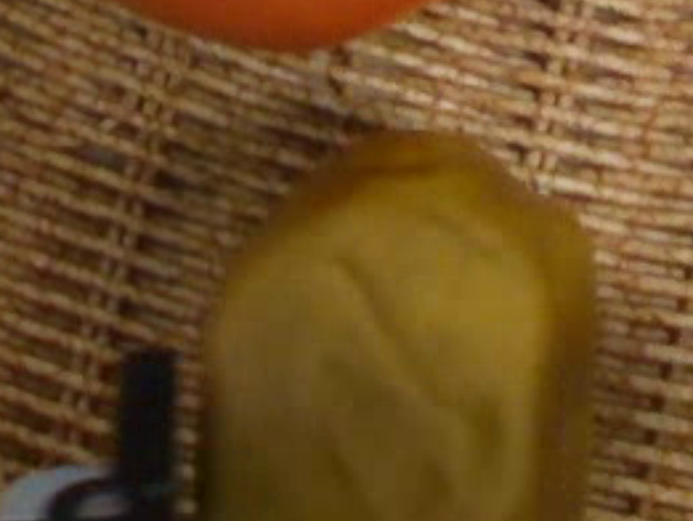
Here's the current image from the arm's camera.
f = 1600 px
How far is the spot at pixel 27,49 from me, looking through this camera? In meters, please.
About 0.258 meters.

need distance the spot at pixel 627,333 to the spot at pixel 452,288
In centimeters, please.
About 7.6 centimeters.

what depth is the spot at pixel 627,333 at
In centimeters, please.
About 25.4 centimeters.

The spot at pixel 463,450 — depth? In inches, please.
About 7.2 inches.

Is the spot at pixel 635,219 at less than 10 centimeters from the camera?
No.

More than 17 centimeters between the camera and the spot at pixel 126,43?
Yes.

